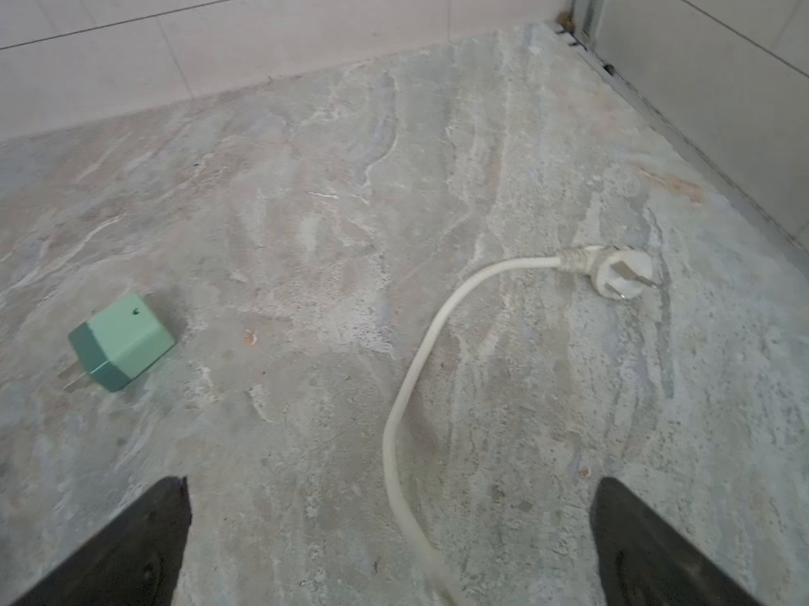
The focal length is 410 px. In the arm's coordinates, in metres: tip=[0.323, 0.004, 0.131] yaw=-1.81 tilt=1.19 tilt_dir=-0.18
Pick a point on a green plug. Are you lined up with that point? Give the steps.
Green plug: at (124, 338)
Going straight down, the gripper lands at: (410, 576)
Error right in the image ~ -0.162 m
Error up in the image ~ 0.109 m
Image right, in the arm's axes = (cos(yaw), sin(yaw)) = (cos(-1.81), sin(-1.81)) = (-0.237, -0.972)
Image up, in the arm's axes = (-sin(yaw), cos(yaw)) = (0.972, -0.237)
Move = error right * image right + error up * image up = -0.162 * (-0.237, -0.972) + 0.109 * (0.972, -0.237) = (0.144, 0.132) m
New position = tip + move = (0.323, 0.004) + (0.144, 0.132) = (0.467, 0.136) m
Distance to move = sqrt(0.144**2 + 0.132**2) = 0.195 m
Lined up (within 0.02 m)? 0.195 >= 0.02, so no
